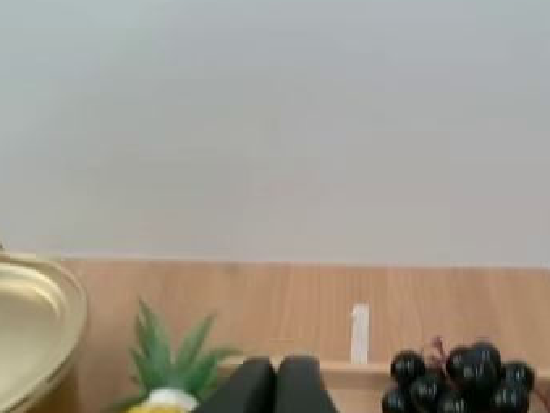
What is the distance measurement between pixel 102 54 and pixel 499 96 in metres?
0.293

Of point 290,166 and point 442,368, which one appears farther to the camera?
point 290,166

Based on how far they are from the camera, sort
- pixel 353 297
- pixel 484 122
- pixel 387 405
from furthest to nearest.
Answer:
pixel 353 297 > pixel 484 122 > pixel 387 405

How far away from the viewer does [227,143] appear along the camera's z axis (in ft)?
1.636

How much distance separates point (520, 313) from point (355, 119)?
7.63 inches

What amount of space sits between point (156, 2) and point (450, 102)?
0.223 metres

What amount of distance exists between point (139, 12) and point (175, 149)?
107mm

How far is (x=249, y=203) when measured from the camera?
1.710ft

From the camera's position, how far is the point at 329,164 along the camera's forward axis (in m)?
0.494

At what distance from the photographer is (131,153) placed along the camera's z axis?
51.5 centimetres

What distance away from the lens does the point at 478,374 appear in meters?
0.310

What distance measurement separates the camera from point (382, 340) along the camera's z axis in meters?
0.444

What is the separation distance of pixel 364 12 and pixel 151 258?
278 millimetres

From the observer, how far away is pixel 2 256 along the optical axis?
1.403ft

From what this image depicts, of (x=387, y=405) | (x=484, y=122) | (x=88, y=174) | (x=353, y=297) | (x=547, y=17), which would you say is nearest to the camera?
(x=387, y=405)

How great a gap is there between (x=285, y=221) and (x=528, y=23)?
241 mm

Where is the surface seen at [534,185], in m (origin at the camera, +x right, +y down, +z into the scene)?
(0.205, -0.017, 0.476)

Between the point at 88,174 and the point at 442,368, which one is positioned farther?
the point at 88,174

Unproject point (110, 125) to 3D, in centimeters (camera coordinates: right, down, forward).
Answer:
(-12.6, -6.3, 50.7)

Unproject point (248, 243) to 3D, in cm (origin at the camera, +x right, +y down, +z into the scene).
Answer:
(-2.1, 3.2, 54.1)

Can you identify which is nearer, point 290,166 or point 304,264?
point 290,166

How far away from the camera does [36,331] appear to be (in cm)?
36.7

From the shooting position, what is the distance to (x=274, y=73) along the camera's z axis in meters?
0.466
